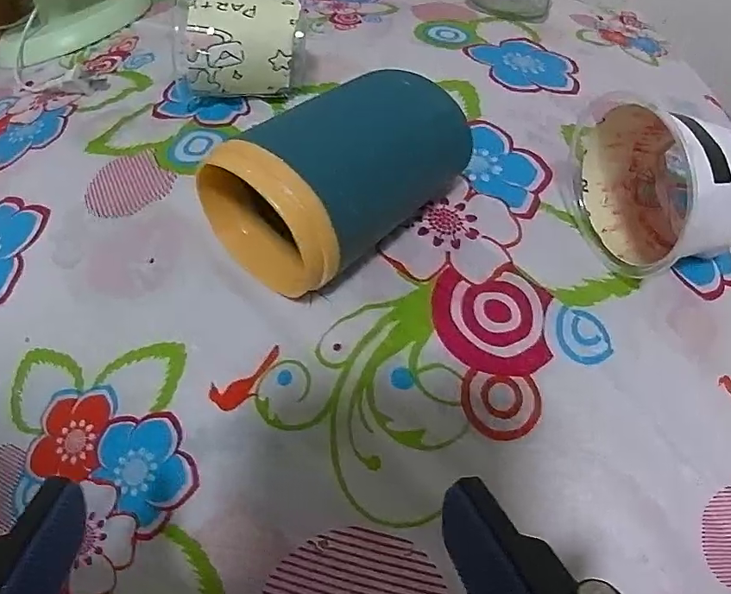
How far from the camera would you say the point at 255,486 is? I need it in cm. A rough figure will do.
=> 16
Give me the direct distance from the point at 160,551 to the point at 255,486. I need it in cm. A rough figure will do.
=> 4
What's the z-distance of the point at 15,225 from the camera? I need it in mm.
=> 241
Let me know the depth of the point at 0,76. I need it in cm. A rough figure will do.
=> 38
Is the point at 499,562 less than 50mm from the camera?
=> no
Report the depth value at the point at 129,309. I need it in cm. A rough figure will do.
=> 20
